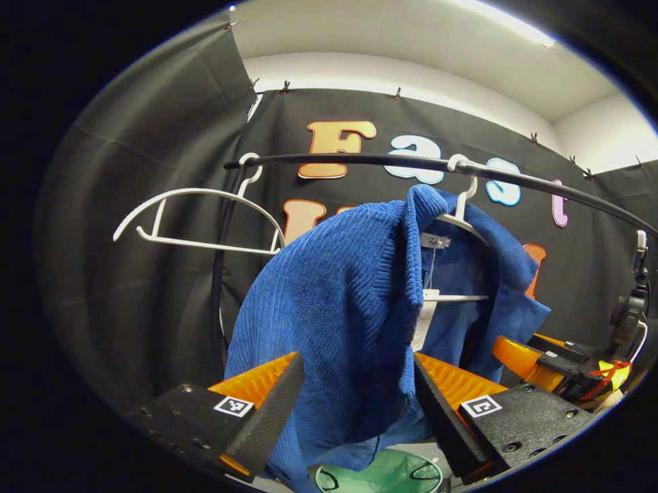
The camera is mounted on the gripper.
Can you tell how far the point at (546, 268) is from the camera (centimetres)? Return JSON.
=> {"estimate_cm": 55.7}
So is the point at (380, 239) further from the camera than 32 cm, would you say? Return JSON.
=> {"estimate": false}
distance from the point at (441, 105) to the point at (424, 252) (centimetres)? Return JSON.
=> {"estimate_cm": 98.6}
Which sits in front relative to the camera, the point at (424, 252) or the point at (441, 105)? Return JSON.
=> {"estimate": "point at (424, 252)"}
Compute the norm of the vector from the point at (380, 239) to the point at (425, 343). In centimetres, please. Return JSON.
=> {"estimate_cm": 20.1}
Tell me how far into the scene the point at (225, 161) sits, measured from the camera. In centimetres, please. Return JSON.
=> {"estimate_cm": 76.0}
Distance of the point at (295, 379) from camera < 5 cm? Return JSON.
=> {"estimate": false}
